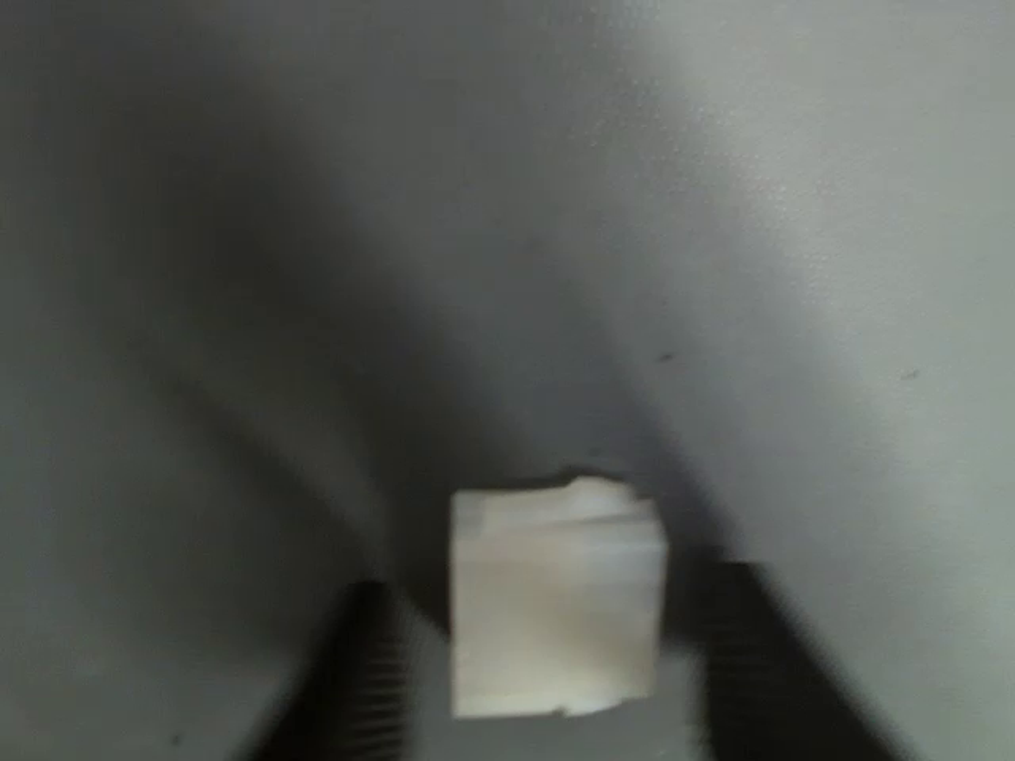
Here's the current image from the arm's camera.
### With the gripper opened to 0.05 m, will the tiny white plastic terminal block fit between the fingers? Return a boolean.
true

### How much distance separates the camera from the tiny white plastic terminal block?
approximately 0.110 m

